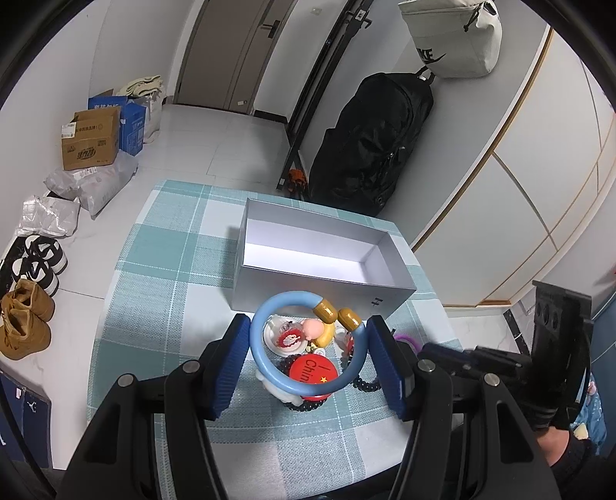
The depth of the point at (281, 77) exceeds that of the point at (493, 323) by 1.9 ft.
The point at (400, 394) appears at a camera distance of 0.2 ft.
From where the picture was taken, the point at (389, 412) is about 0.6 ft away.
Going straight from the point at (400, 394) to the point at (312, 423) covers 0.4 ft.
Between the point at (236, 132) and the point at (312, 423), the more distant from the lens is the point at (236, 132).
